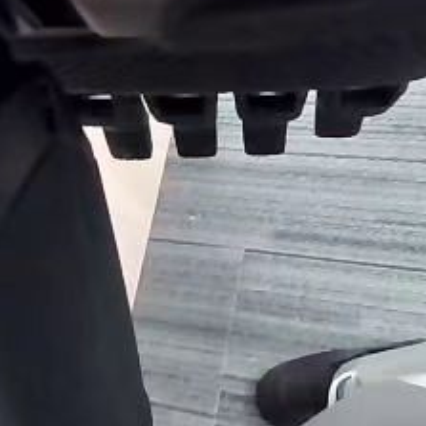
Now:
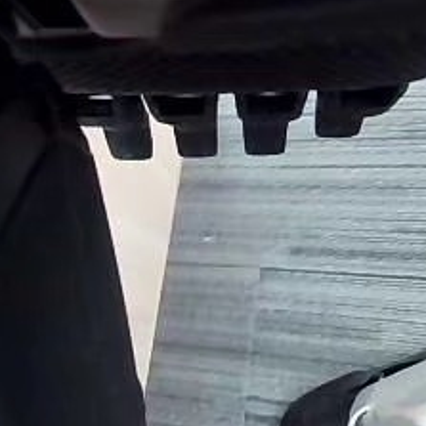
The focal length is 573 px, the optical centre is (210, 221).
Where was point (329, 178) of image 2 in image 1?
[316, 167]
